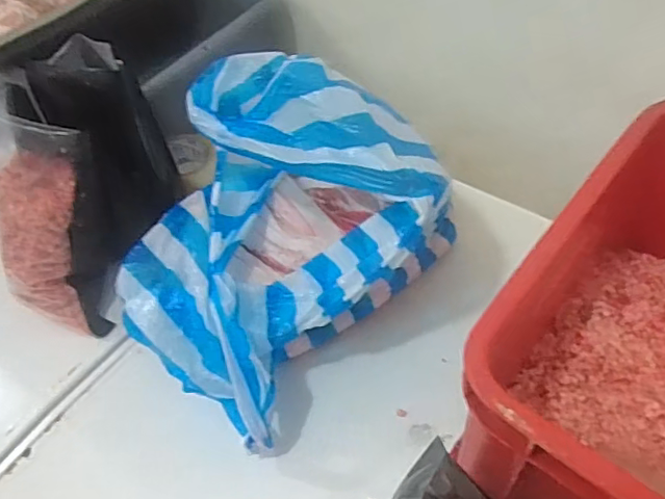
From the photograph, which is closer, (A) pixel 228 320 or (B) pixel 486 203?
(A) pixel 228 320

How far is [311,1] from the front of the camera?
3.009 ft

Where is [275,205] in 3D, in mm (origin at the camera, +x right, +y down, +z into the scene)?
(-63, -49, 643)

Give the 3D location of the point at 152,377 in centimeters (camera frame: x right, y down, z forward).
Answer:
(-20.0, 14.3, 65.1)

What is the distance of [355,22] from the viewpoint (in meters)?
0.901

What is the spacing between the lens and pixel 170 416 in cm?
62.4

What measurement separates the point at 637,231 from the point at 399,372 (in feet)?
0.924

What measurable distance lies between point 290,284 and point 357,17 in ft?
1.655

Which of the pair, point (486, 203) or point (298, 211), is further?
point (486, 203)

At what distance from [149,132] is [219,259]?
20.1 cm

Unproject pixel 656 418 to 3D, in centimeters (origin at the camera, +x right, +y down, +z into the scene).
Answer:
(28.3, 14.8, 51.4)

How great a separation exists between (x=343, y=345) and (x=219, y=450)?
0.171 metres

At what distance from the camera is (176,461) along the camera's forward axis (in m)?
0.602

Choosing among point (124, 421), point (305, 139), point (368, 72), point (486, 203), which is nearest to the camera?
point (305, 139)

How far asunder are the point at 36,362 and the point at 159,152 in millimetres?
282

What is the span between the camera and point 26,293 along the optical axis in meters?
0.661

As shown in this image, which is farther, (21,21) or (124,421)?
(21,21)

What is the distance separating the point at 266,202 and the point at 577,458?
1.363 feet

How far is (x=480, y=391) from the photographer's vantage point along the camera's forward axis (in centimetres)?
34.9

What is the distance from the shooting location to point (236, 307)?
1.811 feet

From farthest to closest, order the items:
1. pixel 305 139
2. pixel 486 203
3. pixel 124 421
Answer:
pixel 486 203
pixel 124 421
pixel 305 139

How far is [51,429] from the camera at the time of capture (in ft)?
2.062

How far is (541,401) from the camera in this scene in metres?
0.535
